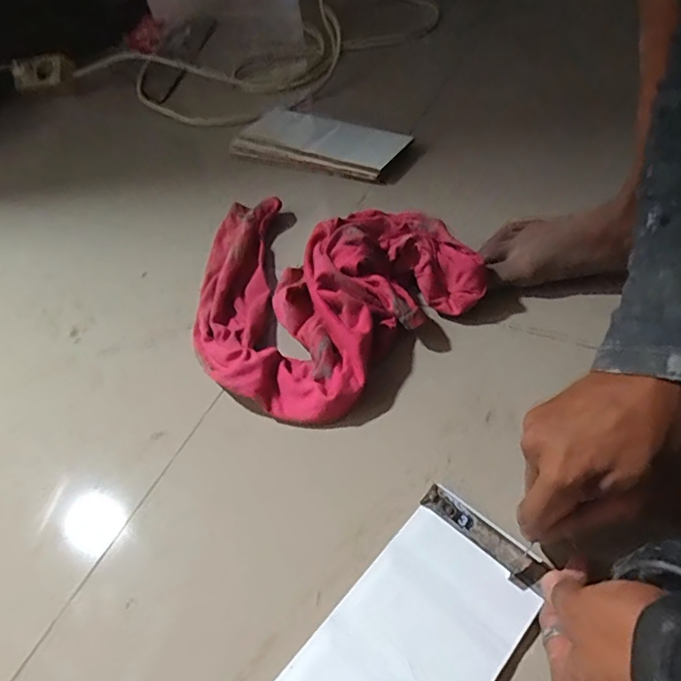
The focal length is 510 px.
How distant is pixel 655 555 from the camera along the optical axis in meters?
0.27

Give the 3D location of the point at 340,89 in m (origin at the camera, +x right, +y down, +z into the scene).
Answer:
(-0.001, -0.441, 0.891)

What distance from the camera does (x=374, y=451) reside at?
424 millimetres

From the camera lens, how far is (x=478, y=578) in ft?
1.13

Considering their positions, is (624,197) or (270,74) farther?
(270,74)

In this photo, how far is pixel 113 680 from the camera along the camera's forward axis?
1.081ft

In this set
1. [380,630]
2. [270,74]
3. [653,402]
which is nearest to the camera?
[653,402]

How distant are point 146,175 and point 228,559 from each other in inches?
32.78

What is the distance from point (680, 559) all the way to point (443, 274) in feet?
1.04

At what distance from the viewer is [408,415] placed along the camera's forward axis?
0.44 meters

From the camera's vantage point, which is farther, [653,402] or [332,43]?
[332,43]

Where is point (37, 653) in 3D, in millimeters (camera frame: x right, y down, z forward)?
(-202, 209, 339)

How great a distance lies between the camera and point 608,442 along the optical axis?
292 millimetres

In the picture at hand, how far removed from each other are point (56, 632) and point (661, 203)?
49.1cm

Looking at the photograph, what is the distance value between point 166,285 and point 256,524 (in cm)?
81.4

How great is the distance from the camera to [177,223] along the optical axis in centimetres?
105.3

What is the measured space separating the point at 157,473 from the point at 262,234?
0.31 m

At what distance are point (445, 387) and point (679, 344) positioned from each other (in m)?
0.20

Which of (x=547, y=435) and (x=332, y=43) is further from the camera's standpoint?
(x=332, y=43)

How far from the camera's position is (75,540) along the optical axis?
0.39 meters

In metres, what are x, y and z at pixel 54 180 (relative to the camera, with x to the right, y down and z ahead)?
(-0.582, -0.326, 1.033)

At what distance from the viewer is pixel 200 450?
0.43m

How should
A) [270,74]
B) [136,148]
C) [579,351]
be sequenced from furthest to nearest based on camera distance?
[136,148] > [270,74] > [579,351]
